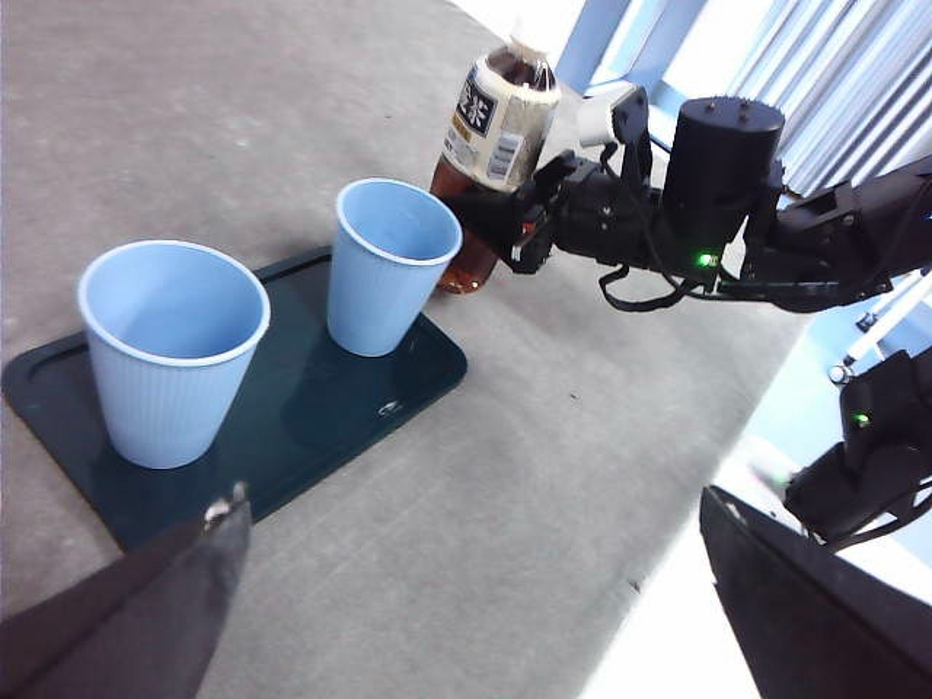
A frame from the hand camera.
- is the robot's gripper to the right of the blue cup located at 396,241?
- yes
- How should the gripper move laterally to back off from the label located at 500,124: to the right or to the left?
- left
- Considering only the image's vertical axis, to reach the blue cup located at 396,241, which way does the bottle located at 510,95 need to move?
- down
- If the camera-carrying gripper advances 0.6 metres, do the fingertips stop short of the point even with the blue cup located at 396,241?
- no
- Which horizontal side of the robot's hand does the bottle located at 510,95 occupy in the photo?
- right
